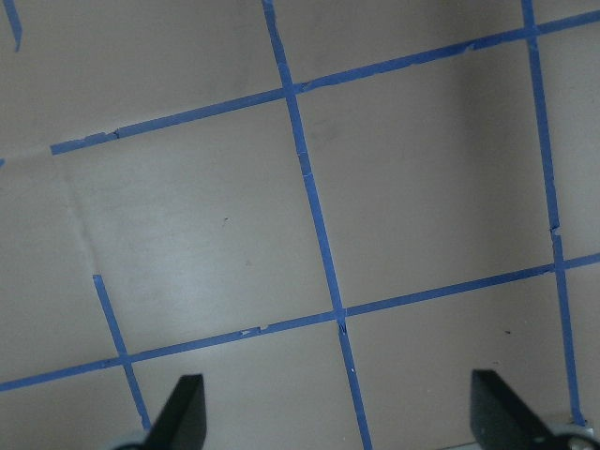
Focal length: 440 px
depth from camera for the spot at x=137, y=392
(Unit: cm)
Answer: It's about 49.8 cm away.
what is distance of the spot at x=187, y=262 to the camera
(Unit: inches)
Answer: The camera is 18.4 in from the spot at x=187, y=262.
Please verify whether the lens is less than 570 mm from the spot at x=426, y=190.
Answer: yes
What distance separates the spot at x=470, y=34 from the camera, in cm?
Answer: About 41.8 cm.
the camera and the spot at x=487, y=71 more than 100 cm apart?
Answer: no
